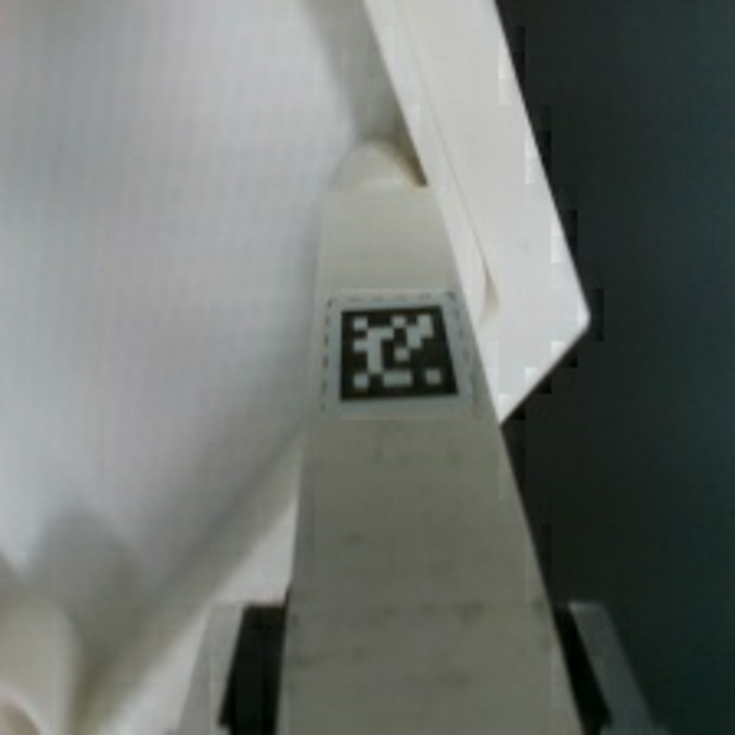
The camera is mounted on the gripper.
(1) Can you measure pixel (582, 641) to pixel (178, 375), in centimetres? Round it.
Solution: Roughly 15 cm.
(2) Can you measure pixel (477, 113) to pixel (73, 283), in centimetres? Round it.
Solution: Roughly 13 cm.
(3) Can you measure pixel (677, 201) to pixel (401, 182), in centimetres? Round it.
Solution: Roughly 10 cm.
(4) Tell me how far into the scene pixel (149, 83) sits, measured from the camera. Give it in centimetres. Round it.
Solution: I'd estimate 16 cm.
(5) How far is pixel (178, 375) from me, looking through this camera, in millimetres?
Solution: Looks like 183 mm.
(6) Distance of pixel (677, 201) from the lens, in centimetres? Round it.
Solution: Maybe 18 cm.
